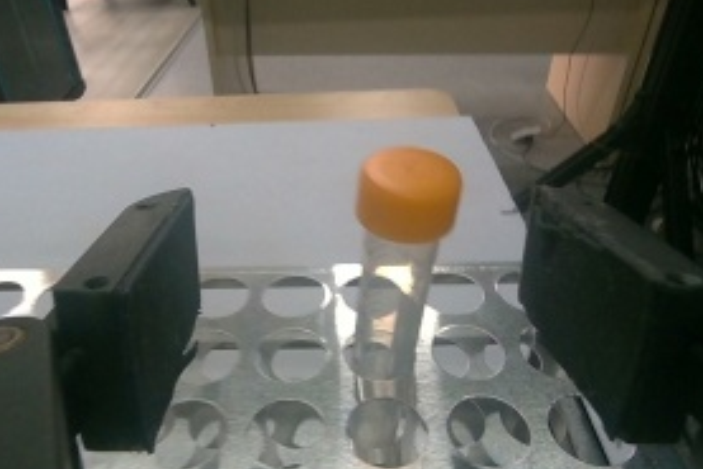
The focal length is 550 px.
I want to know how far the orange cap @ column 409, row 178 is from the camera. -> Roughly 0.11 m.
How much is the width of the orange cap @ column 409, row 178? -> Probably around 0.02 m.
